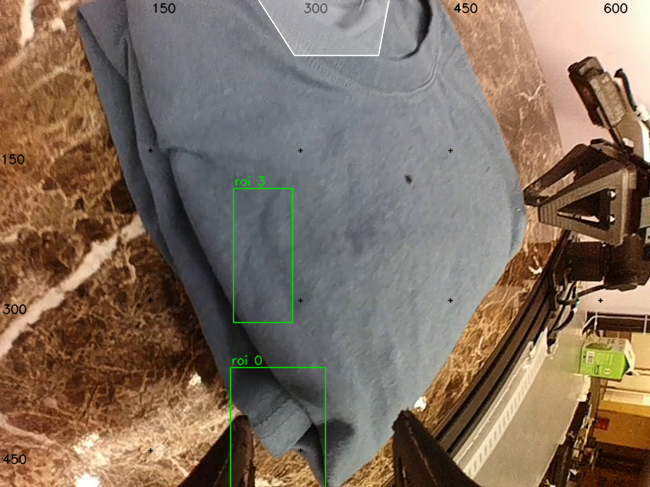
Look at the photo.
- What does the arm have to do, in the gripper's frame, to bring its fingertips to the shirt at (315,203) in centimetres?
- Left: 0.3 centimeters, up: 4.8 centimeters and forward: 6.4 centimeters
